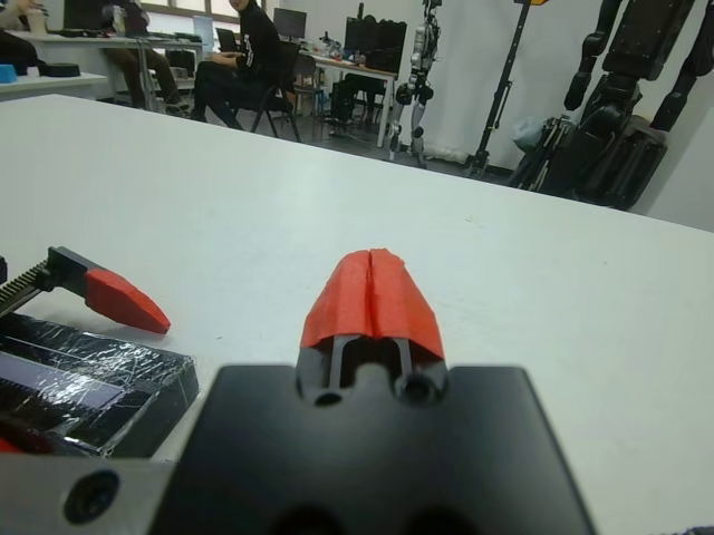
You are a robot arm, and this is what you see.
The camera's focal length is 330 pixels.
**Question:** Pick the farther one: the spot at pixel (555, 246) or the spot at pixel (693, 208).
**Answer:** The spot at pixel (693, 208) is deeper.

**Question:** Tell me the distance from the camera to the spot at pixel (218, 305). [inches]
**Answer:** Roughly 8.9 inches.

**Question:** I need to know: is the spot at pixel (395, 124) nearer the camera than the spot at pixel (681, 176) is? (yes/no)
**Answer:** no

**Question:** Please tell me the depth of the spot at pixel (546, 323) as seen from the camera. [inches]
**Answer:** Roughly 10.1 inches from the viewpoint.

**Question:** What's the camera depth reading for the spot at pixel (493, 271)? [inches]
**Answer:** 12.2 inches, roughly.

**Question:** How far is the spot at pixel (681, 176) from the spot at pixel (218, 305)? [inches]
**Answer:** About 118.1 inches apart.

